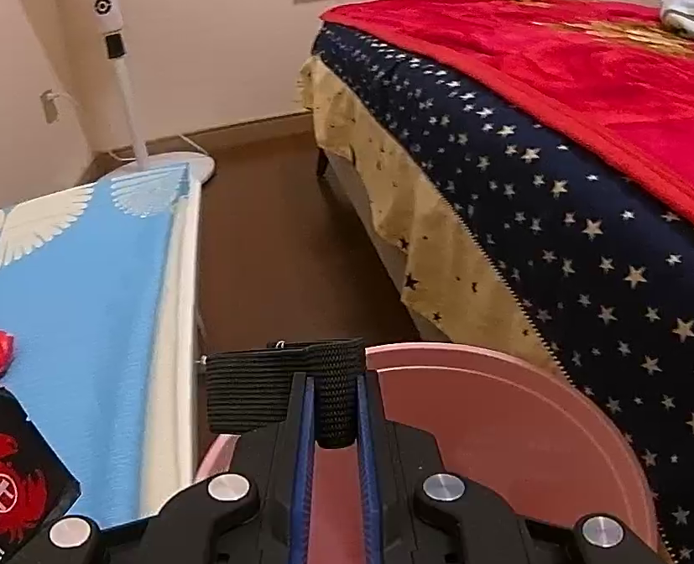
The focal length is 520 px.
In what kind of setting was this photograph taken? It was taken indoors, in what appears to be a bedroom with a brown floor.
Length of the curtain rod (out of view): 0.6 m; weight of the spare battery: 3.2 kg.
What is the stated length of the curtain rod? 0.6 m
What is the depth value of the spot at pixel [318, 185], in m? The camera is separated from the spot at pixel [318, 185] by 1.366 metres.
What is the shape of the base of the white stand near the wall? Round and flat
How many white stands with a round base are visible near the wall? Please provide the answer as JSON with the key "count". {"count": 1}
